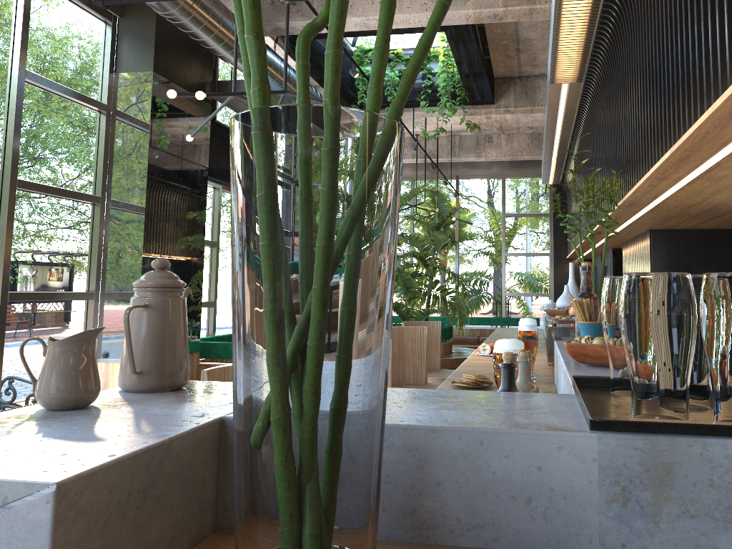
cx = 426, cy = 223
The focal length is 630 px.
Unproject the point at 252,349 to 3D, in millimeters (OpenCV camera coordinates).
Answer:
(-178, 129, 649)

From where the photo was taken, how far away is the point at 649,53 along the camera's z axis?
3727mm

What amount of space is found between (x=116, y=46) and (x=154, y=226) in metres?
1.66

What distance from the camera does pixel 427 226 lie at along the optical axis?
9.78m

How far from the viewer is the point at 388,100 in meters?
8.77

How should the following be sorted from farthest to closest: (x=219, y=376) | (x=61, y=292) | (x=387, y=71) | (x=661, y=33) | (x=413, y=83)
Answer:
(x=387, y=71) → (x=61, y=292) → (x=661, y=33) → (x=219, y=376) → (x=413, y=83)

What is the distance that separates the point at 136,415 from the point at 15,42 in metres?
4.82

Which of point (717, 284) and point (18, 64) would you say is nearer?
point (717, 284)

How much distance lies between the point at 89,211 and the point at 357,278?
18.1ft

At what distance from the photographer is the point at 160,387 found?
1094mm

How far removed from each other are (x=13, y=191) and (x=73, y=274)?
3.07ft

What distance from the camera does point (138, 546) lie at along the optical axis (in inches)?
27.8

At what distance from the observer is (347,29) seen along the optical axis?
637 cm

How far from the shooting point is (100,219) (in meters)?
5.46

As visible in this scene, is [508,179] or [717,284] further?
[508,179]

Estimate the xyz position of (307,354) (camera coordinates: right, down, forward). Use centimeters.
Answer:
(-12, 13, 63)

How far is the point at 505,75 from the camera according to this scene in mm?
9078

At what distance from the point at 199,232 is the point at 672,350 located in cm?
608

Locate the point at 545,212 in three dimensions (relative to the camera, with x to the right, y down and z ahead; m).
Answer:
(2.45, -0.23, 13.05)

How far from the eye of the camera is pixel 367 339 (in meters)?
0.67

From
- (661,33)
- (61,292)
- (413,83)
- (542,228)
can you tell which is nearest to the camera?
(413,83)

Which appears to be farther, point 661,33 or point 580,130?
point 580,130

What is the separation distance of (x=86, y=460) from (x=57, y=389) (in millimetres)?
307
